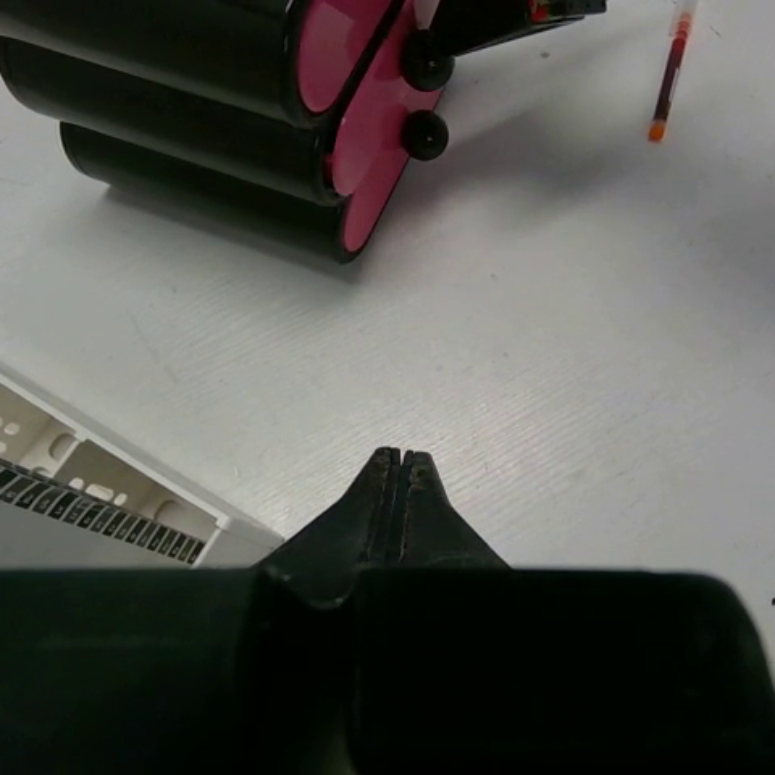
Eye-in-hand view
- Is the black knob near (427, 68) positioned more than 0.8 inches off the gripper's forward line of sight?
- yes
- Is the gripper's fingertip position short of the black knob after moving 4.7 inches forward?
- yes
